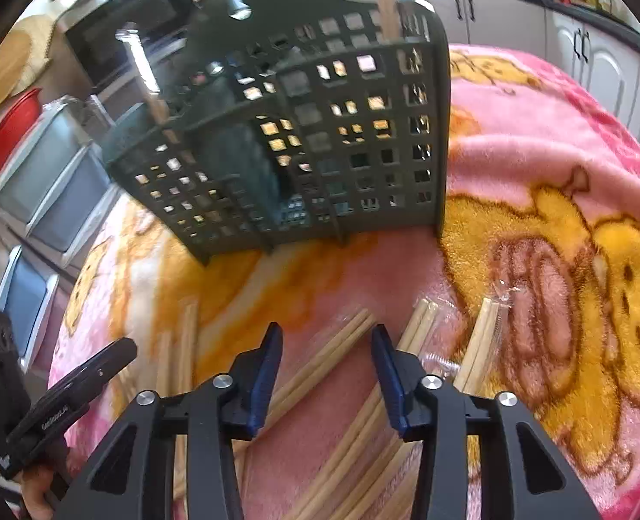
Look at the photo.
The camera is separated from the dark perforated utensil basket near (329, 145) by 10.5 centimetres.
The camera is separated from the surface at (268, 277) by 16.3 centimetres.
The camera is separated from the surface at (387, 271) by 14.0 centimetres.
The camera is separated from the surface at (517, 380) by 8.7 centimetres.
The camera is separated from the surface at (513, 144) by 14.6 centimetres.
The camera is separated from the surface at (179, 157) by 11.0 centimetres.
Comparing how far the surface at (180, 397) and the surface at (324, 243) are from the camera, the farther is the surface at (324, 243).
